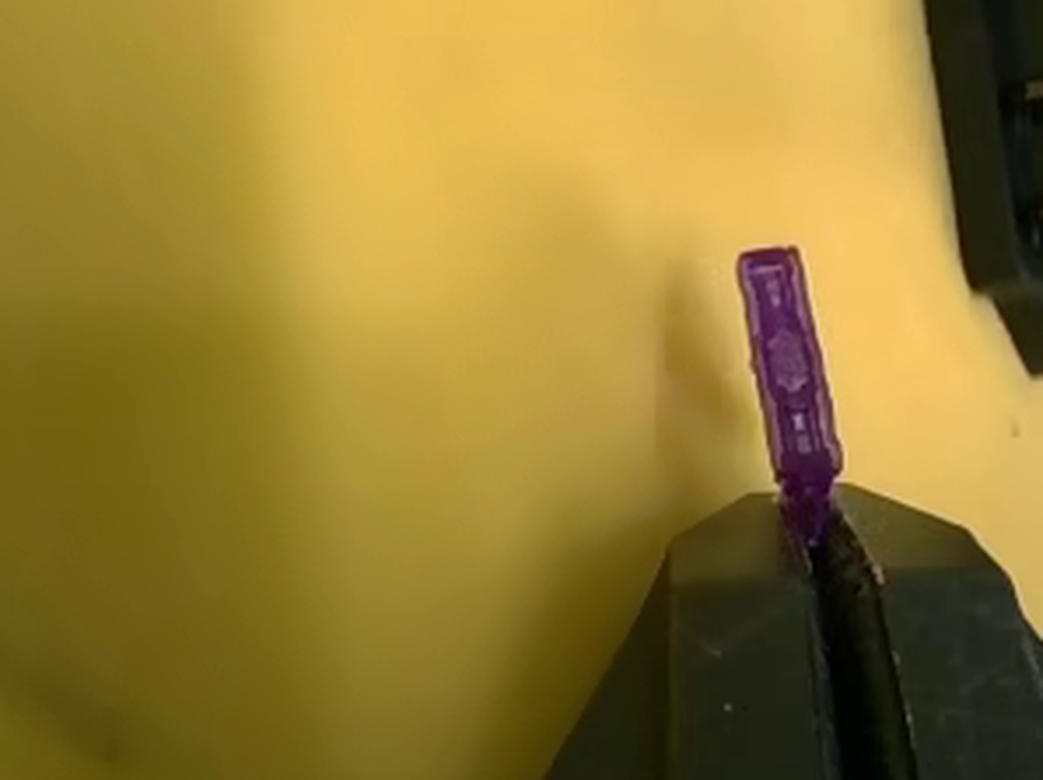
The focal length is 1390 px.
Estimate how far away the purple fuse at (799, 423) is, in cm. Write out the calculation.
True span ≈ 2.1 cm
Endpoints: (766, 250), (822, 539)
Span in the image = sqrt((822 - 766)^2 + (539 - 250)^2) = 294 px
Distance from the camera = focal length * true span / span in the image = 1390 * 2.1 / 294 = 9.9 cm
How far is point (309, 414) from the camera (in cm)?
7.5
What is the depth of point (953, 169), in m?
0.181
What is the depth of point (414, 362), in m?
0.083
